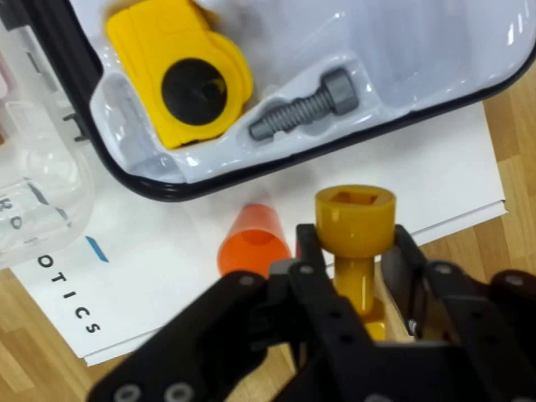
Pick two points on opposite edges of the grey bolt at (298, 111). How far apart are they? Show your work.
Real size ~ 5.4 cm
Endpoints: (250, 136), (353, 84)
Size in pixels = sqrt((353 - 250)**2 + (136 - 84)**2) = 115 px
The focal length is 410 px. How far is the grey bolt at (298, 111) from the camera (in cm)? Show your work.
Depth = focal length * real size / size in pixels = 410 * 5.4 / 115 = 19.3 cm
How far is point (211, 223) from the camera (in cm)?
27.3
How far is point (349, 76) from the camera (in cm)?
19.1
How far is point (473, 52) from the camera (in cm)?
18.0
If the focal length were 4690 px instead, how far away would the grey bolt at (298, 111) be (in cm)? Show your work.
Depth = focal length * real size / size in pixels = 4690 * 5.4 / 115 = 220.2 cm
